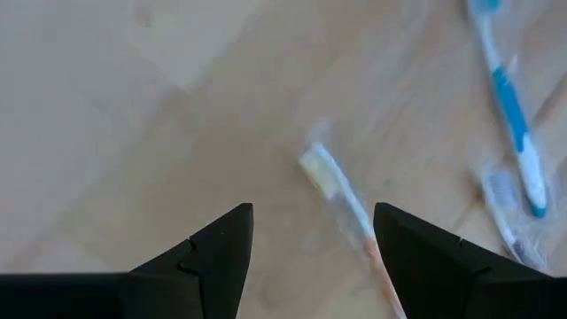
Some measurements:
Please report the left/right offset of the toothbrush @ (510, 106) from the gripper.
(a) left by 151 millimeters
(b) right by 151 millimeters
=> b
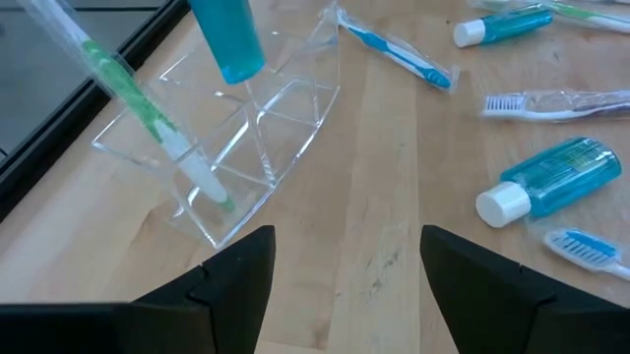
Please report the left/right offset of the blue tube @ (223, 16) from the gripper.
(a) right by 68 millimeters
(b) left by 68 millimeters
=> b
